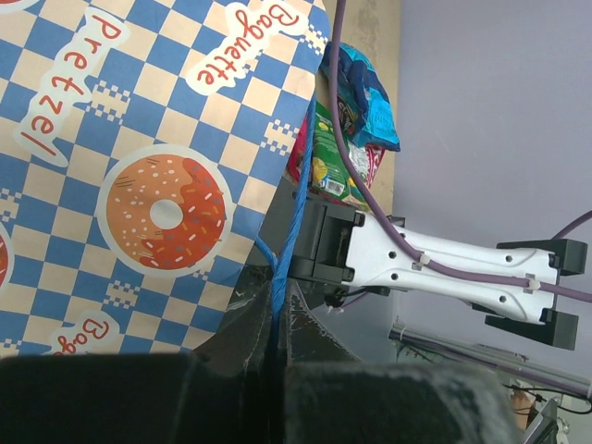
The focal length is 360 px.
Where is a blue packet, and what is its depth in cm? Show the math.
Pixel: (356, 80)
Endpoints: (349, 45), (372, 144)
Apparent size = √((372 − 349)² + (144 − 45)²) = 102 px
Physical size ≈ 16.5 cm
Distance = focal length × physical size / apparent size = 360 × 16.5 / 102 = 58.2 cm
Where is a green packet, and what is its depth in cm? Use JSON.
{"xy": [331, 180], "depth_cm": 53.3}
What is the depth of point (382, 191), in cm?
85.7
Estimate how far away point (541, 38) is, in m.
0.70
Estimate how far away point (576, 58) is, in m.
0.67
